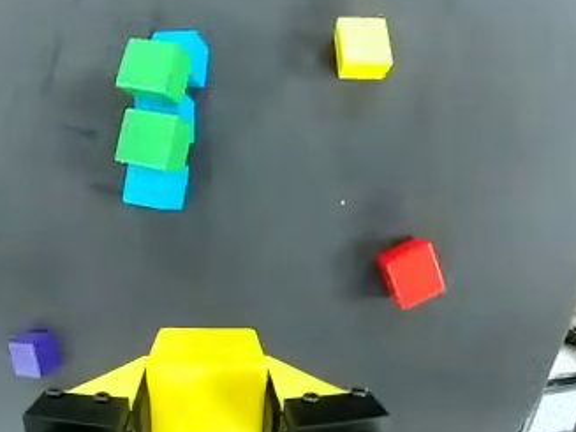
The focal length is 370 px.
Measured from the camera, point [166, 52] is 17.7 centimetres away.
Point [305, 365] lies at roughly 23.8 centimetres from the camera.
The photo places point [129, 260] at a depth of 24.0 centimetres.
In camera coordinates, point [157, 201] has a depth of 20.8 centimetres.
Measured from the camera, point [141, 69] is 17.8 centimetres away.
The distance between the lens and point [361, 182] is 23.2 centimetres.
